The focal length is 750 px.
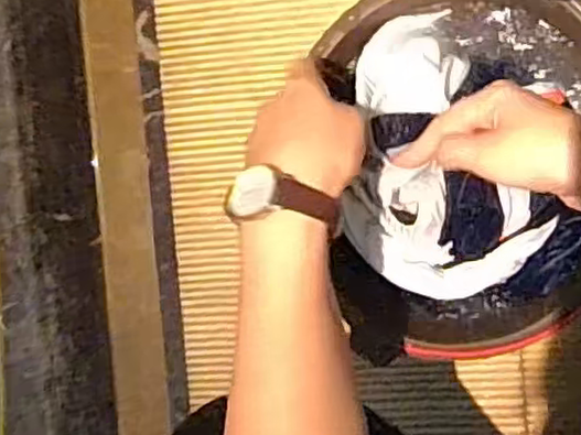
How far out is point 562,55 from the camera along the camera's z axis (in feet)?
1.791

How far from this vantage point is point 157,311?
2.867ft

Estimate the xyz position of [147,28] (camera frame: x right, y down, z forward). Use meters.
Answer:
(-0.144, -0.204, 0.843)

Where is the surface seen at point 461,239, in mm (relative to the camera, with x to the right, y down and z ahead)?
(118, 15, 504)

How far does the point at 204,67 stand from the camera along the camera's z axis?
806 mm

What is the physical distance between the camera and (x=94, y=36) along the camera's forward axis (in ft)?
2.815

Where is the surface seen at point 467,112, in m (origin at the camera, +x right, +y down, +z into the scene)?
(0.107, -0.063, 0.435)

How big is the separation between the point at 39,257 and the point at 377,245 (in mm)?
384

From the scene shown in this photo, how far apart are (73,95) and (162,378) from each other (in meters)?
0.314

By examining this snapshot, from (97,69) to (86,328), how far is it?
27.2cm

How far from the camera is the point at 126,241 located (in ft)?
2.862

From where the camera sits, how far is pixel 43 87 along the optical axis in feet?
2.643

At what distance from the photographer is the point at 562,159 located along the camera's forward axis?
0.377 m

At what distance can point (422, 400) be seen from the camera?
749mm

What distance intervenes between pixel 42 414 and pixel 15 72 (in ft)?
1.067

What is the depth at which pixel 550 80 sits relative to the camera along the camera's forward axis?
55.3 cm

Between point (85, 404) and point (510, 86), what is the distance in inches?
23.66

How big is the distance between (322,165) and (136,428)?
0.538 m
